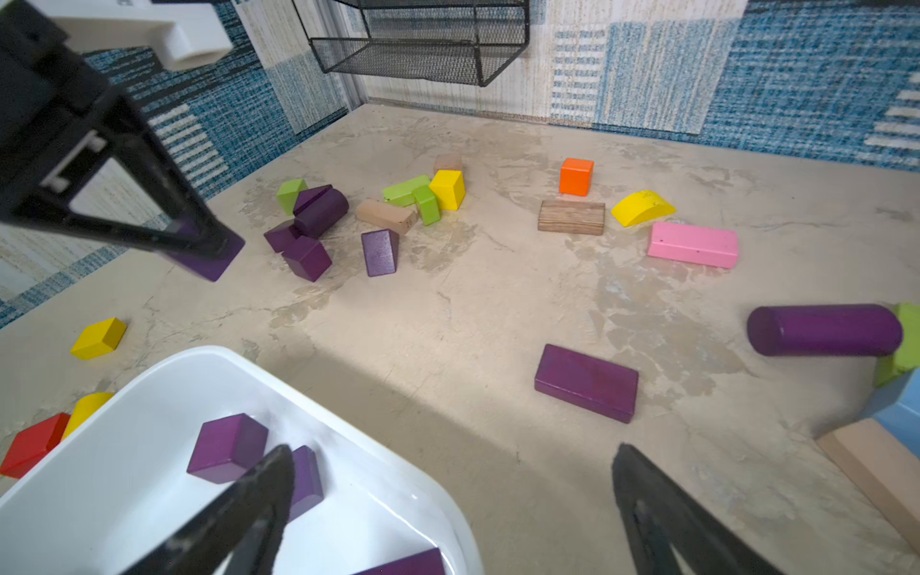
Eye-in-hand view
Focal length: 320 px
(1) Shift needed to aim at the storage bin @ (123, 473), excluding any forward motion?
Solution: Left: 20.8 cm / down: 10.1 cm
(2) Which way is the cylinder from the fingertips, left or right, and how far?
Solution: Right: 21.8 cm
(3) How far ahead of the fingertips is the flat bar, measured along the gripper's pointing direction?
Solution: About 9.8 cm
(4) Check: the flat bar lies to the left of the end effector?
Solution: No
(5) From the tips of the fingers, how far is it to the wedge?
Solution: About 25.0 cm
